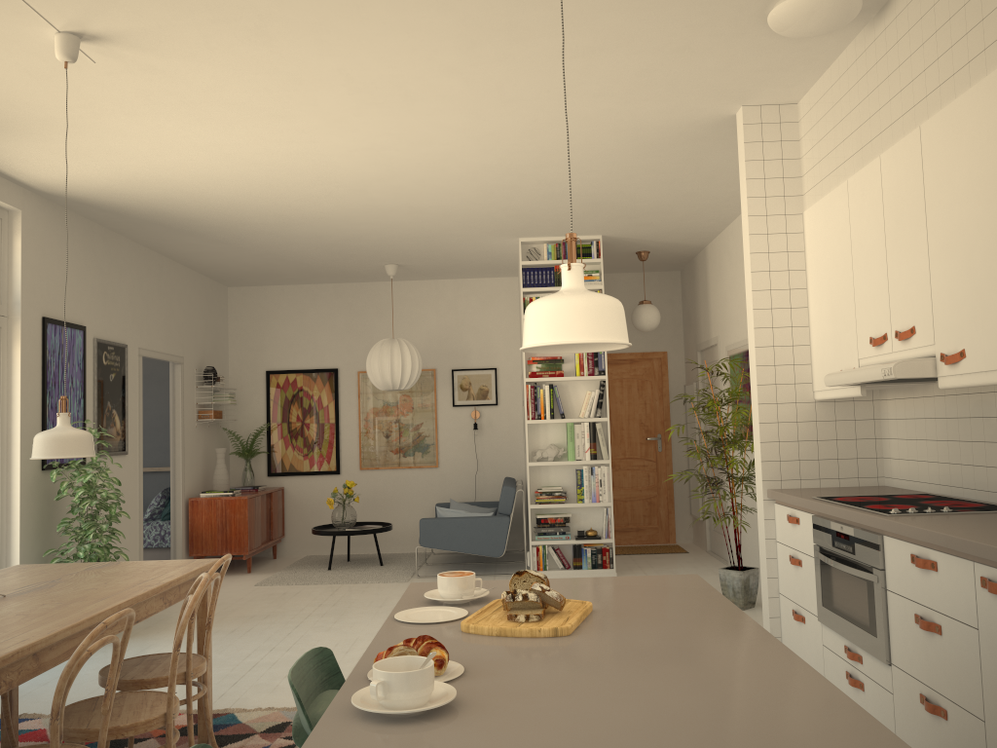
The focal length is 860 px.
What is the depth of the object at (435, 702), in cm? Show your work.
Endpoints: (351, 702), (456, 694)
Physical span ≈ 16.1 cm
Apparent span = sqrt((456 - 351)^2 + (702 - 694)^2) = 105 px
Distance = focal length * physical span / apparent span = 860 * 16.1 / 105 = 131.9 cm
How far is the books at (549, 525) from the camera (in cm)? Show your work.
Endpoints: (535, 525), (565, 525)
Physical span ≈ 25.1 cm
Apparent span = 565 - 535 = 30 px
Distance = focal length * physical span / apparent span = 860 * 25.1 / 30 = 719.5 cm
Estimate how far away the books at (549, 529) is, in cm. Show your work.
Endpoints: (534, 532), (570, 528)
Physical span ≈ 30.8 cm
Apparent span = sqrt((570 - 534)^2 + (532 - 528)^2) = 36 px
Distance = focal length * physical span / apparent span = 860 * 30.8 / 36 = 735.8 cm
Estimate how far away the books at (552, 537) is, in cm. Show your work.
Endpoints: (533, 538), (571, 537)
Physical span ≈ 31.7 cm
Apparent span = sqrt((571 - 533)^2 + (538 - 537)^2) = 38 px
Distance = focal length * physical span / apparent span = 860 * 31.7 / 38 = 717.4 cm
